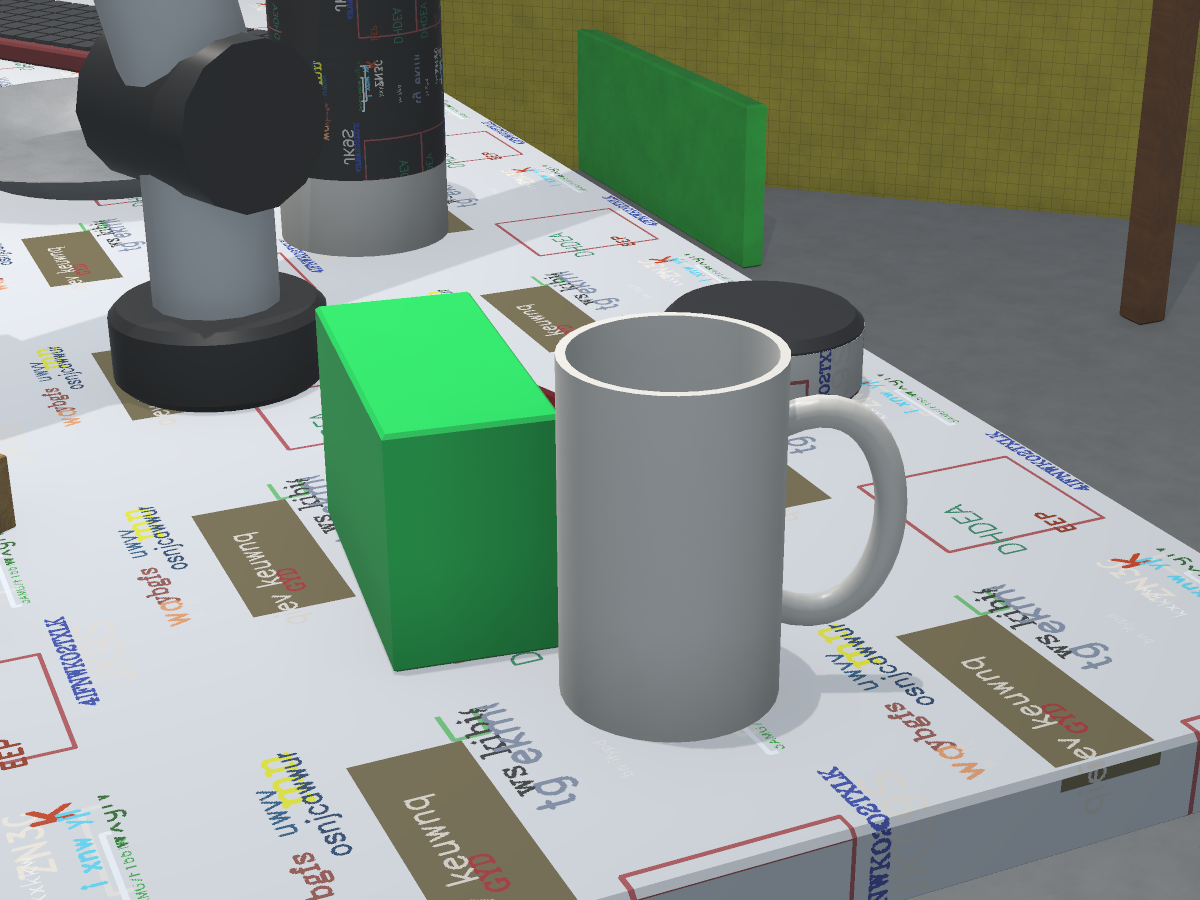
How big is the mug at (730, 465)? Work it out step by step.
Physical span ≈ 12.4 cm
Edges: (729, 318), (734, 731)
Span in pixels = √((734 − 729)² + (731 − 318)²) = 413 px
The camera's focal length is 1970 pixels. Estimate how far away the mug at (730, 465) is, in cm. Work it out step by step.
Distance = focal length × physical span / span in pixels = 1970 × 12.4 / 413 = 59.1 cm
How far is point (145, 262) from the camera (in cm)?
100.1
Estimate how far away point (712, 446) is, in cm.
54.6
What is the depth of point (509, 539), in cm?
61.4
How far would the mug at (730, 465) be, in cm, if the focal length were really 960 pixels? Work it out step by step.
Distance = focal length × physical span / span in pixels = 960 × 12.4 / 413 = 28.8 cm
